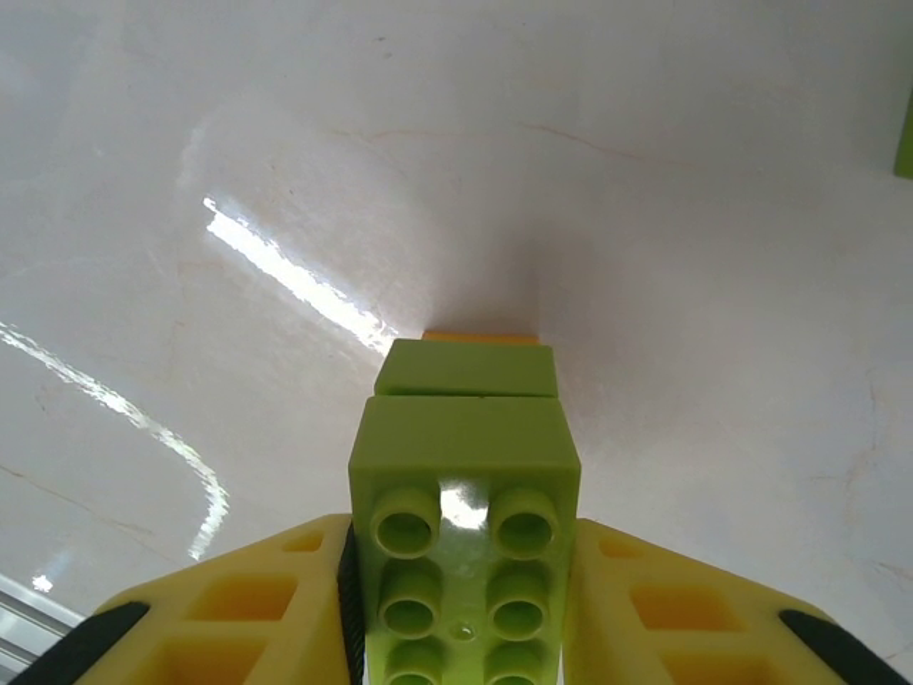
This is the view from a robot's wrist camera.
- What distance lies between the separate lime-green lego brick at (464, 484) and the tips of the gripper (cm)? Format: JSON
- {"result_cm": 2.1}
